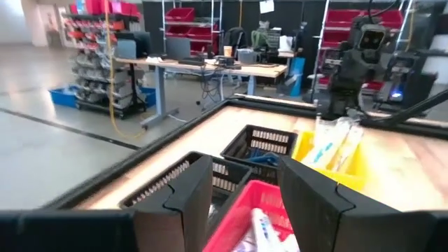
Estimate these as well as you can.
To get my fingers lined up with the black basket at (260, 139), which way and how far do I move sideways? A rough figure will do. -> right: 7 cm
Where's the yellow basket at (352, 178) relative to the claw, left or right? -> right
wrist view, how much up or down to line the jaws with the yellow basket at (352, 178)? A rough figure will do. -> down: 12 cm
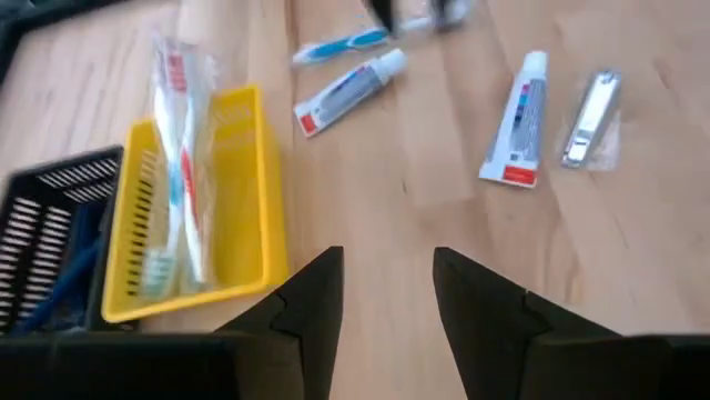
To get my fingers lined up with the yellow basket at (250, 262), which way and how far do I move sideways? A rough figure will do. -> left: 9 cm
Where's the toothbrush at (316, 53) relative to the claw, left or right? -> left
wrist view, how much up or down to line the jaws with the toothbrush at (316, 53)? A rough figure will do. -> up: 7 cm
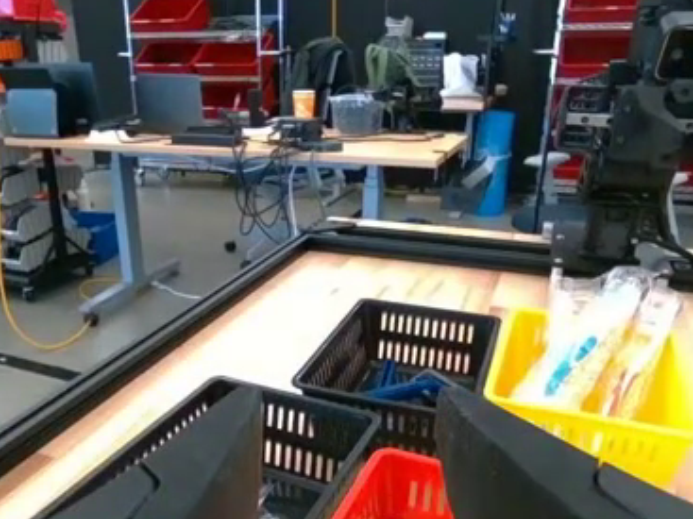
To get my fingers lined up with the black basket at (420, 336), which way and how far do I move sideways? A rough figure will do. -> right: 9 cm
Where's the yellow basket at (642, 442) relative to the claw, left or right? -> right
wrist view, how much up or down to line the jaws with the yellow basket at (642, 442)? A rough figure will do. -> down: 12 cm
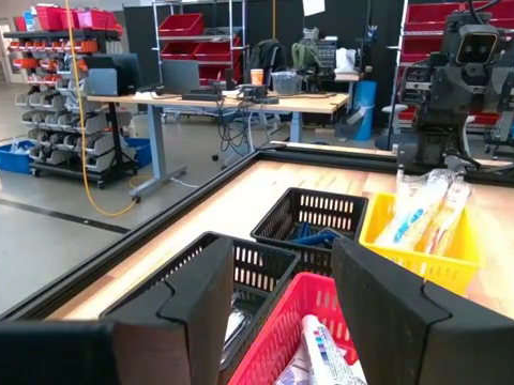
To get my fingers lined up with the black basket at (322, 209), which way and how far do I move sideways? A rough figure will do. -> right: 9 cm
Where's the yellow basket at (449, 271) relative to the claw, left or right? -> right
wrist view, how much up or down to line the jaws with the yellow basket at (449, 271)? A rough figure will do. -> down: 13 cm
